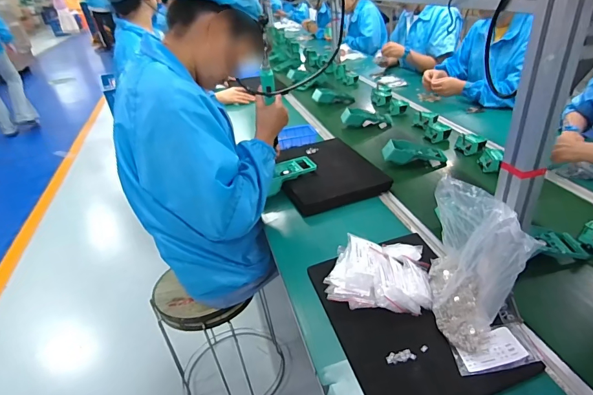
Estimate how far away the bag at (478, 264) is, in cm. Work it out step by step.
Edges: (471, 184), (471, 352)
True size ≈ 25.0 cm
Apparent size = 352 - 184 = 168 px
Focal length ≈ 370 px
Depth = focal length × true size / apparent size = 370 × 25.0 / 168 = 55.1 cm
